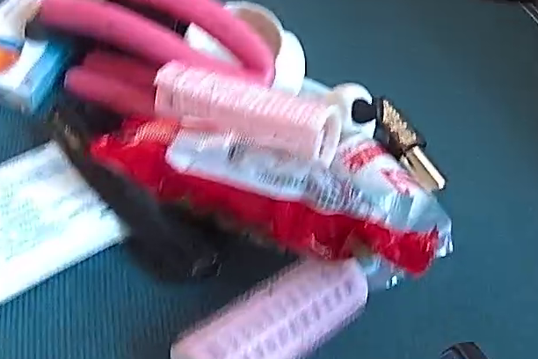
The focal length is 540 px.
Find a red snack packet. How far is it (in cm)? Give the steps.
Position in the image: (294, 201)
Edges: (259, 236), (283, 154)
Size in the image = √((283 − 259)² + (236 − 154)²) = 85 px
Physical size ≈ 2.7 cm
Depth = focal length × physical size ÷ size in the image = 540 × 2.7 ÷ 85 = 17.2 cm
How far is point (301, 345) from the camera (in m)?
0.172
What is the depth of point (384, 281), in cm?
20.7
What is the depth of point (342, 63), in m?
0.308
